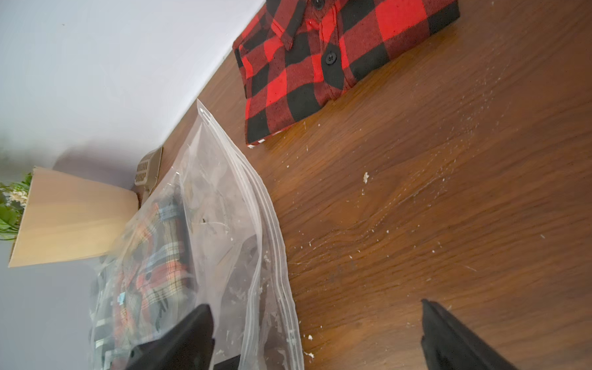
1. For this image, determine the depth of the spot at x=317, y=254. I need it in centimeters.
25.0
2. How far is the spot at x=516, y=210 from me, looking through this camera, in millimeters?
164
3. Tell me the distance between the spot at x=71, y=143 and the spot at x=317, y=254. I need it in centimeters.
58.9
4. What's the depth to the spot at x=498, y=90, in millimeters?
190
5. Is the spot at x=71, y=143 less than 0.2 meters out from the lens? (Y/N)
N.
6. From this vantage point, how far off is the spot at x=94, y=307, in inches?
22.2
